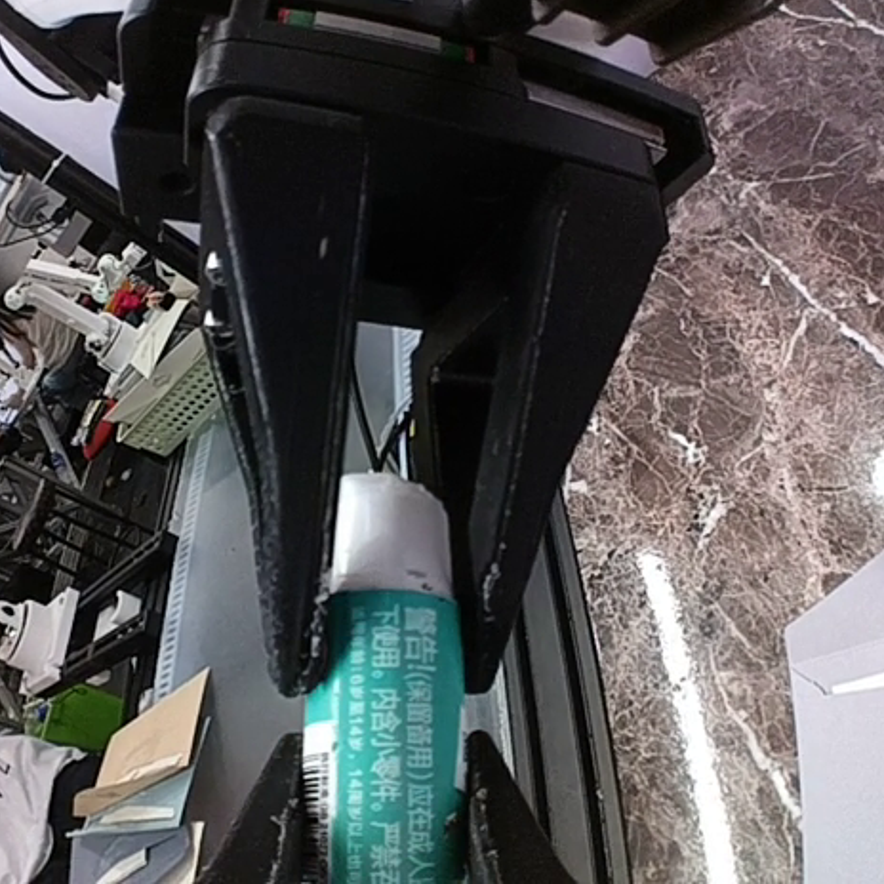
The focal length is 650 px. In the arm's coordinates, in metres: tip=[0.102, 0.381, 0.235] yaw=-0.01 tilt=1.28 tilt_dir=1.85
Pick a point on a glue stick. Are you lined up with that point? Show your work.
Glue stick: at (385, 713)
Going straight down, the gripper lands at: (748, 805)
Offset right in the image ~ 0.016 m (measured parallel to the ground, though from here the point appears left of the landing spot)
Offset up in the image ~ 0.001 m
Image right, in the arm's axes = (cos(yaw), sin(yaw)) = (cos(-0.01), sin(-0.01)) = (1.000, -0.010)
Image up, in the arm's axes = (-sin(yaw), cos(yaw)) = (0.010, 1.000)
Move = offset right * image right + offset up * image up = 0.016 * (1.000, -0.010) + 0.001 * (0.010, 1.000) = (0.016, 0.001) m
New position = tip + move = (0.102, 0.381) + (0.016, 0.001) = (0.118, 0.382) m
Length of the move = sqrt(0.016**2 + 0.001**2) = 0.016 m
Lined up (within 0.02 m)? 0.016 < 0.02, so yes
